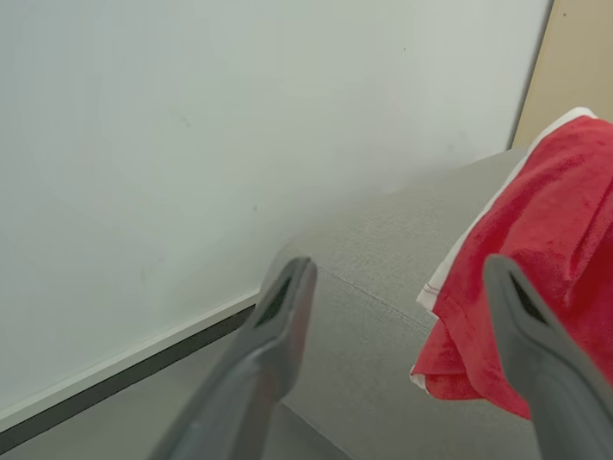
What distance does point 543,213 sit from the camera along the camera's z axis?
7.46 inches

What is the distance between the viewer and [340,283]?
50.9 cm

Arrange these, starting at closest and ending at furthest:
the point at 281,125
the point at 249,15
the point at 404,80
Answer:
the point at 249,15 < the point at 281,125 < the point at 404,80

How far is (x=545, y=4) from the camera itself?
1367 millimetres

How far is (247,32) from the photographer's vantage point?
65.6 cm

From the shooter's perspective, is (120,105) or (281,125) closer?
(120,105)

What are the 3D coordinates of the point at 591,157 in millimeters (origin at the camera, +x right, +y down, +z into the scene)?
(143, -37, 189)

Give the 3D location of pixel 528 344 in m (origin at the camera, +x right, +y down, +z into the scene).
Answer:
(0.042, 0.022, 0.074)

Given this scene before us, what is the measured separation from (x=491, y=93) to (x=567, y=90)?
0.299m

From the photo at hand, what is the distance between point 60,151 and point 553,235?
55.5 cm

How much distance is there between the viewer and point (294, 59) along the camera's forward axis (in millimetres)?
729

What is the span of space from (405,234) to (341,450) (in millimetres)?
294

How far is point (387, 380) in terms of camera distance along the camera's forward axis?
44.5 centimetres

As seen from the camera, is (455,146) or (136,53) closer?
(136,53)

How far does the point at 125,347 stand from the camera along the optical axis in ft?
2.347

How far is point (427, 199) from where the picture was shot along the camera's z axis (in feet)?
2.183

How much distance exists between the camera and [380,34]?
0.849 meters

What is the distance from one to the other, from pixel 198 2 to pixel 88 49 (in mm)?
156

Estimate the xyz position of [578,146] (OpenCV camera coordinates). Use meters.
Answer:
(0.142, -0.045, 0.198)

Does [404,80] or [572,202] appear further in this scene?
[404,80]

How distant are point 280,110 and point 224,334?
438 mm

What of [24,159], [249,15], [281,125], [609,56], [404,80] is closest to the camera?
[24,159]

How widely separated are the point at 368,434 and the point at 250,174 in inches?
18.47
